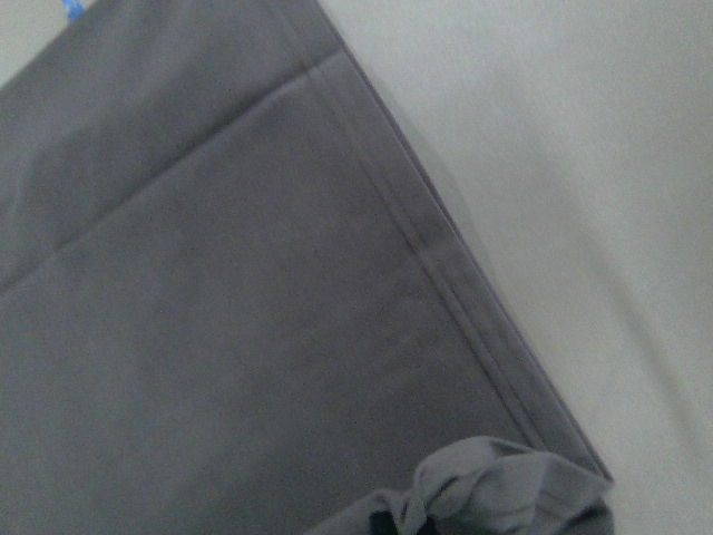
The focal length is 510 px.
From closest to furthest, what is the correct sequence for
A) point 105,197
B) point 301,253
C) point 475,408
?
point 475,408 < point 301,253 < point 105,197

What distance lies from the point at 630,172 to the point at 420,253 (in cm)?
9.4

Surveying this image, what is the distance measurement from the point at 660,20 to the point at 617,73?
2.7 cm

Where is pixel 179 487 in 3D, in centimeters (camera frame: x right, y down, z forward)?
(-8.8, 10.9, 25.4)

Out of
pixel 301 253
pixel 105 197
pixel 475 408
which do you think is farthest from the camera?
pixel 105 197

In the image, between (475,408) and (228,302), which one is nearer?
(475,408)

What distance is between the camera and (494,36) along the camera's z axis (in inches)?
8.97

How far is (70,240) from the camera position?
27.3 centimetres

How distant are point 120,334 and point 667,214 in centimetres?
26.3

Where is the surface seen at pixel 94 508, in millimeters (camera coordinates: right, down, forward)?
(-138, 127, 268)

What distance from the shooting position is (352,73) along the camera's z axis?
0.793ft

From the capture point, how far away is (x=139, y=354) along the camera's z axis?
0.263 meters

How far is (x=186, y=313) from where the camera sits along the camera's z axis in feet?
0.842

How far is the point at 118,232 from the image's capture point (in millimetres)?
266

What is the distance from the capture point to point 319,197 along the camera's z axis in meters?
0.240

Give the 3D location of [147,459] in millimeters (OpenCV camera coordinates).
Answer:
(-106, 98, 259)

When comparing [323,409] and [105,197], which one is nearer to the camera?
[323,409]

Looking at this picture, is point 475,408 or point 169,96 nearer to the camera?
point 475,408

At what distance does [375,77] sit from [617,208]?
0.121m

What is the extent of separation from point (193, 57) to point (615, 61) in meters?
0.192

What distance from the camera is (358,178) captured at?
236 millimetres

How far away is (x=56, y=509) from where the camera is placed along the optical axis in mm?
275

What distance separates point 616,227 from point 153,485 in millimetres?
250
